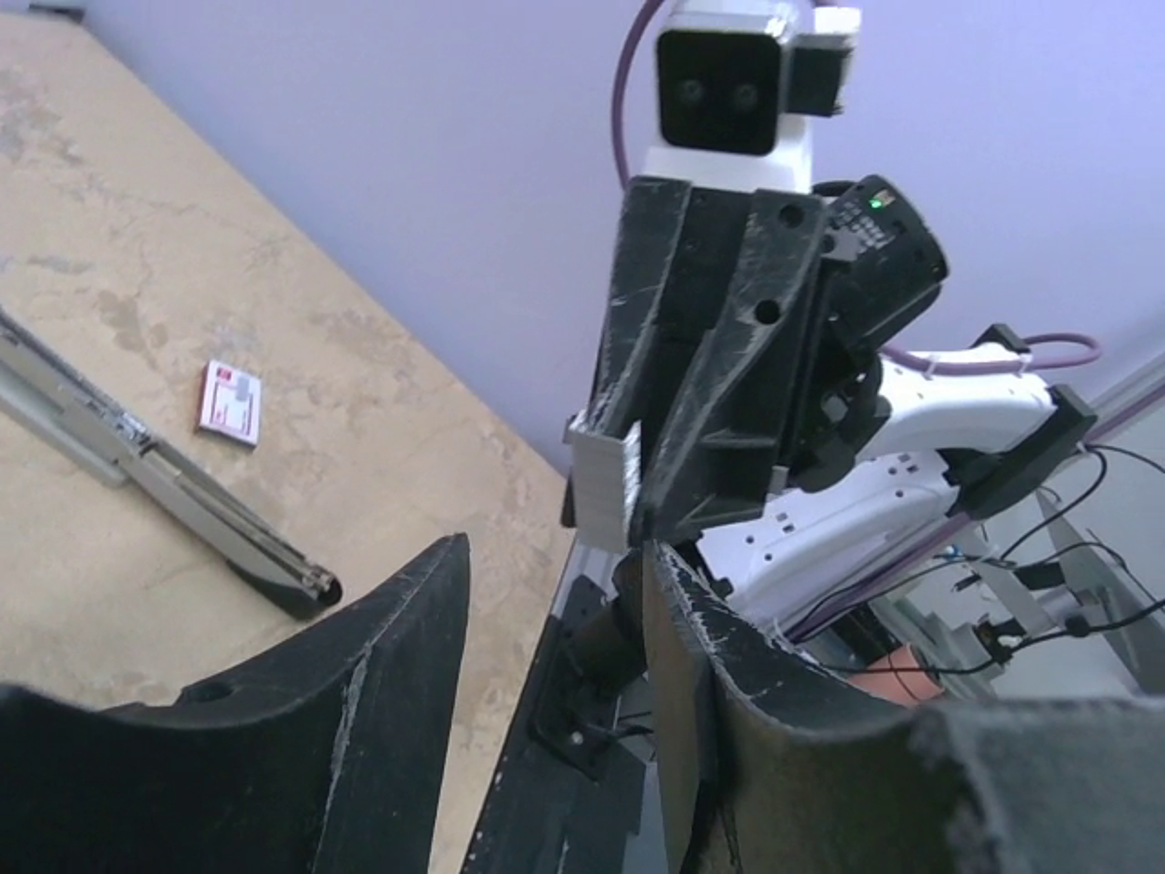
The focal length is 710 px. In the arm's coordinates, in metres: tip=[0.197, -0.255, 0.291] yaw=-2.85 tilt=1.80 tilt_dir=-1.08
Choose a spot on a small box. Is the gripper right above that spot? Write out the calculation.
Small box: pixel (232, 392)
Going straight down, the gripper lands: below the image
Gap right in the image ~ -0.102 m
Gap up in the image ~ 0.339 m
Image right, in the arm's axes = (cos(yaw), sin(yaw)) = (cos(-2.85), sin(-2.85)) = (-0.958, -0.287)
Image up, in the arm's axes = (-sin(yaw), cos(yaw)) = (0.287, -0.958)
Move = gap right * image right + gap up * image up = -0.102 * (-0.958, -0.287) + 0.339 * (0.287, -0.958) = (0.195, -0.295) m
Goal = tip + move = (0.197, -0.255) + (0.195, -0.295) = (0.392, -0.550) m
Distance to move = sqrt(0.195**2 + (-0.295)**2) = 0.354 m
Lined up (within 0.02 m)? 0.354 >= 0.02, so no
